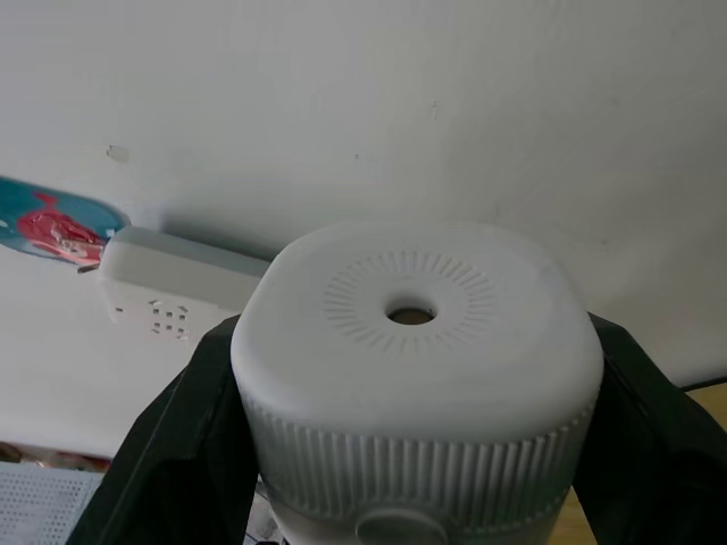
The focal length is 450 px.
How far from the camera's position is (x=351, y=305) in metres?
0.07

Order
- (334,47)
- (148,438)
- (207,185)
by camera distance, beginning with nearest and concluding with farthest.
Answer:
(148,438), (334,47), (207,185)

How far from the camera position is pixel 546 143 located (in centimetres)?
13.8

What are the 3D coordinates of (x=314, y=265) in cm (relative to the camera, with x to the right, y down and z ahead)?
(-0.9, -0.1, 8.1)

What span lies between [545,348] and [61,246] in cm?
23.8

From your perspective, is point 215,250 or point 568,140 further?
point 215,250

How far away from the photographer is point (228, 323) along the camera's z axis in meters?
0.09

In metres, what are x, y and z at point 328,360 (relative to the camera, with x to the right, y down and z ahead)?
(-0.005, 0.013, 0.062)

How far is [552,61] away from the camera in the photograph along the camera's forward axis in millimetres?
118

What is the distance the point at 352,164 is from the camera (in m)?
0.16

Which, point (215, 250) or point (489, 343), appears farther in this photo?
point (215, 250)

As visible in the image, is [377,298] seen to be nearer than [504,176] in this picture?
Yes

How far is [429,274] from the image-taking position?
0.08m

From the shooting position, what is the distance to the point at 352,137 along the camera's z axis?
0.15m

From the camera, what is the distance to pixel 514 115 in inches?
5.20

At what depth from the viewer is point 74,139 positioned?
166 millimetres

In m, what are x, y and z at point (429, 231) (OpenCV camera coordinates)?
(0.013, -0.007, 0.087)

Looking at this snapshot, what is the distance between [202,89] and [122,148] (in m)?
0.05

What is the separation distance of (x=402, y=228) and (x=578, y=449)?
48mm

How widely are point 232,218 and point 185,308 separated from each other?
4.4 cm

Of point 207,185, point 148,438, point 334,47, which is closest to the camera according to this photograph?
point 148,438

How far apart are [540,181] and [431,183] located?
37mm

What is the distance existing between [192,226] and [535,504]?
0.18 m
